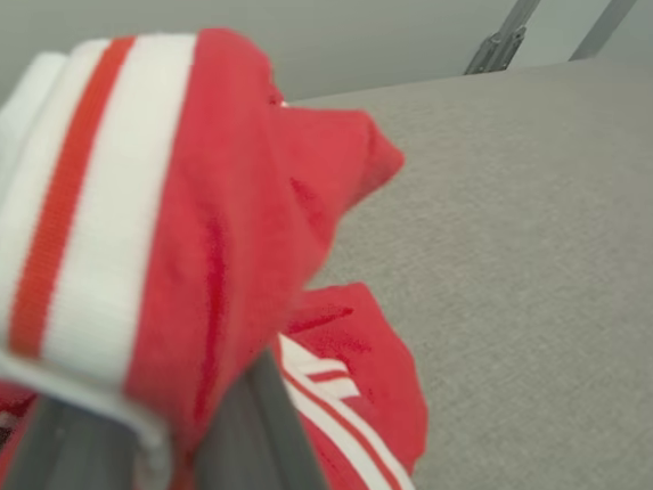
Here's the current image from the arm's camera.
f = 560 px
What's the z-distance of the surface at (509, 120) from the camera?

50.0 centimeters

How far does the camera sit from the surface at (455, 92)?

52.5 centimeters

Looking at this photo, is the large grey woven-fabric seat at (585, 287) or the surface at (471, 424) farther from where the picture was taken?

The large grey woven-fabric seat at (585, 287)

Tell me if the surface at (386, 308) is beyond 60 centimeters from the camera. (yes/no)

No

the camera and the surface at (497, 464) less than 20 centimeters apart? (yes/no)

No

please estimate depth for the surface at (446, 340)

29.4 centimeters

